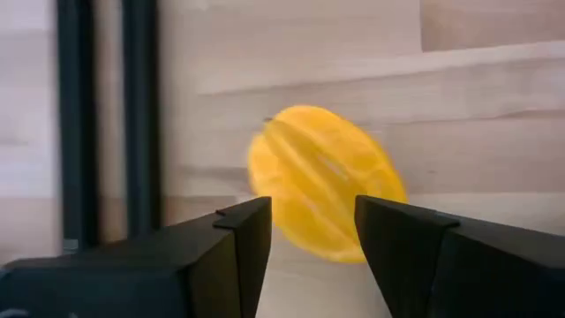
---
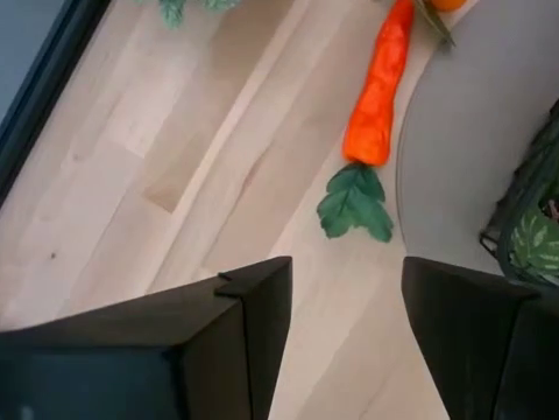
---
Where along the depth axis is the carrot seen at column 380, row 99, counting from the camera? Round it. Around 28 centimeters.
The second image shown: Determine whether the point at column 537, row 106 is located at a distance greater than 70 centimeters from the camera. No
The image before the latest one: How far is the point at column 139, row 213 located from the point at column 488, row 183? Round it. Best guess: 23 centimeters.
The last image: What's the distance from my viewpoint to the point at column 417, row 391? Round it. 30 centimeters or so.
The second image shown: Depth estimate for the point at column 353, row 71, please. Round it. Around 31 centimeters.
